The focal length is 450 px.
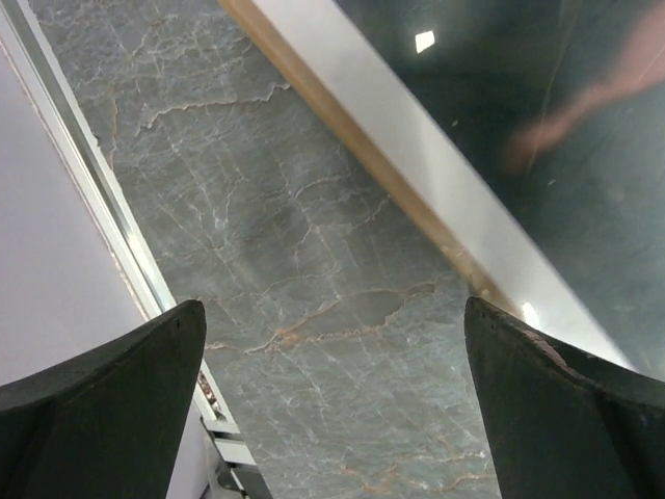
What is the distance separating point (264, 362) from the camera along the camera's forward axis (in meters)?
0.21

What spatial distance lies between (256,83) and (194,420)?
9.16 inches

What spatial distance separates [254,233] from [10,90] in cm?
16.0

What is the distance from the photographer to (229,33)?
0.14 m

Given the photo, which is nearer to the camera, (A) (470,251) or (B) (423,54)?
(B) (423,54)

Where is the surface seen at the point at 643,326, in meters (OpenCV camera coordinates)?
(0.097, 0.024, 0.137)

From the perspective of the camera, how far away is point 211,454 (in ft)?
1.00

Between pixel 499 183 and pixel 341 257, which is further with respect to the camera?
pixel 341 257

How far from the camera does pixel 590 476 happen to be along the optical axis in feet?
0.24

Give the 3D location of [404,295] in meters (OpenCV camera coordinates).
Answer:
(0.026, 0.017, 0.162)

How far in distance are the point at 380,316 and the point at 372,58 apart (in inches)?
3.59

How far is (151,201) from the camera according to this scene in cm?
18.0

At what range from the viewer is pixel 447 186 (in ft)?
0.45

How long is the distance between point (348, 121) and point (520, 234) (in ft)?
0.21

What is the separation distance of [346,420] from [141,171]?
0.14 m

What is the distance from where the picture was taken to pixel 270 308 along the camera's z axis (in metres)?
0.19

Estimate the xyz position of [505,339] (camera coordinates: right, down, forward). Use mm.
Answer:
(43, 22, 110)

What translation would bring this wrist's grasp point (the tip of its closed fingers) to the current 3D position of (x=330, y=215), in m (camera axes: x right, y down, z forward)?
(-0.001, -0.031, 0.007)

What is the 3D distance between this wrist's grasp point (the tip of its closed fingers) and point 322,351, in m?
0.05

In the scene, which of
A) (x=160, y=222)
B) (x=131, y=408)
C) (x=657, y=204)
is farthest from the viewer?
(x=160, y=222)

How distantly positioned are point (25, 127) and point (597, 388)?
269mm

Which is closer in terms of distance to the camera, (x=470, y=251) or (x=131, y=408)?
(x=131, y=408)

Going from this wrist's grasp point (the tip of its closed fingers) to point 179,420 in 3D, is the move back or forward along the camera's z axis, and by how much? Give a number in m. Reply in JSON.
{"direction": "back", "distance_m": 0.026}

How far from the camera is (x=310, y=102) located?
138 mm

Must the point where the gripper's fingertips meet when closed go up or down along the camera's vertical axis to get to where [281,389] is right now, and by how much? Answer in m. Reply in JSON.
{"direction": "down", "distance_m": 0.047}

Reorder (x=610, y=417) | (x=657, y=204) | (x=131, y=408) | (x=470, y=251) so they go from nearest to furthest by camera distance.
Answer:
(x=610, y=417) < (x=131, y=408) < (x=657, y=204) < (x=470, y=251)

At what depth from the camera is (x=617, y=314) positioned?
0.14 m
